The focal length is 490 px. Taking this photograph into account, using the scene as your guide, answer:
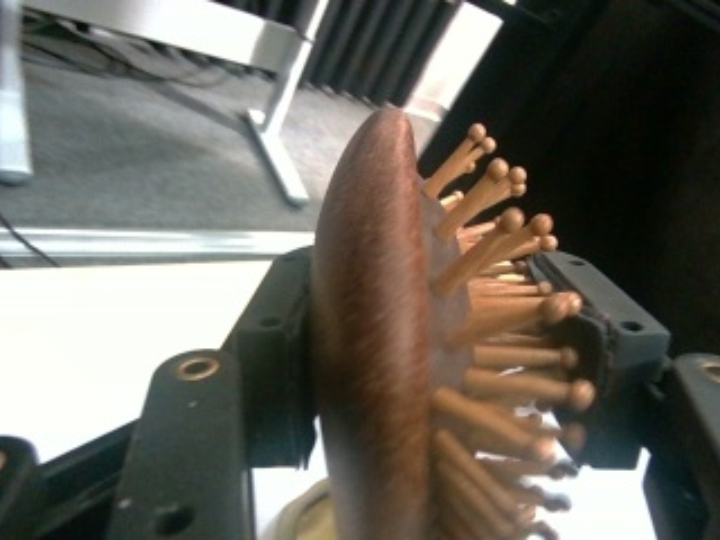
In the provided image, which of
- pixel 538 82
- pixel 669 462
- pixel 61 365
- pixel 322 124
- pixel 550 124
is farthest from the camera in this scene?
pixel 322 124

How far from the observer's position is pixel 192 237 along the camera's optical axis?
124.3 centimetres

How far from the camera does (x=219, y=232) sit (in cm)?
131.1

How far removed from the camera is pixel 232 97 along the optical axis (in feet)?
6.098

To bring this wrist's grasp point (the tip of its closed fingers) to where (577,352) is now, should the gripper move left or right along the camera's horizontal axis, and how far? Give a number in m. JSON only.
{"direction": "right", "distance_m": 0.023}

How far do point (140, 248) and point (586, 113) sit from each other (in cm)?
123.6

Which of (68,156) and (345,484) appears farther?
(68,156)

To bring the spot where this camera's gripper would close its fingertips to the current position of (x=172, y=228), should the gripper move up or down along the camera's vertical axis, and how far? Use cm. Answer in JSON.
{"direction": "up", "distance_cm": 11.3}

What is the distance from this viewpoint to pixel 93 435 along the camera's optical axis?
24.1 cm

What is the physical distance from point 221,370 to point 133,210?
1.305 meters

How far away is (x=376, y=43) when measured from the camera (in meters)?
2.154

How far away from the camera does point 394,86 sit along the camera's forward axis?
2.360 m

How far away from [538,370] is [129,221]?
128.0 cm

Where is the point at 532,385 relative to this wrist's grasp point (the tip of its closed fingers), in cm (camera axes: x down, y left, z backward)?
(1.2, -1.4, 3.1)

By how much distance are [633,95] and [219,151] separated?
121.7cm

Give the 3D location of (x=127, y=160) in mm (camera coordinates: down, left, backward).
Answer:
(-299, 635, -1361)

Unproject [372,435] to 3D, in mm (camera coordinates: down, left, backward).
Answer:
(24, -2, -70)

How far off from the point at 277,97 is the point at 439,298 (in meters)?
1.658

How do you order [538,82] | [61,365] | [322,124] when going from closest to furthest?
[61,365], [538,82], [322,124]

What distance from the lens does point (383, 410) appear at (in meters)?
0.070

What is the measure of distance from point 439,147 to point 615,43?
0.522 metres

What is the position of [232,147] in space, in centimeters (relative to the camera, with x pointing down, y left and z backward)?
(-40.4, 41.7, -162.8)

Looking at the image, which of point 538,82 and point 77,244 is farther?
point 538,82

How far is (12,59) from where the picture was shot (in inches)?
51.15

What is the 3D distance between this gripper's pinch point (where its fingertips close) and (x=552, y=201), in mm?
1463

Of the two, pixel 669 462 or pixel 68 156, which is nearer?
pixel 669 462

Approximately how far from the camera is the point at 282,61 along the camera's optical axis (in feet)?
5.090
